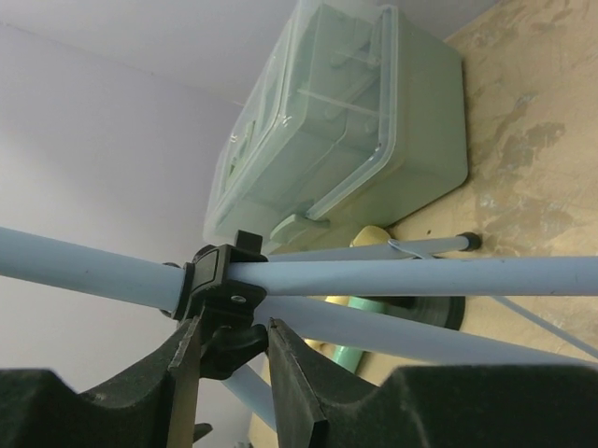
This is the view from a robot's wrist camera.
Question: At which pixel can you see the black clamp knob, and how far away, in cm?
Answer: (x=234, y=350), 15.3 cm

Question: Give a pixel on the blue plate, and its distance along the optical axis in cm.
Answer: Not in frame.

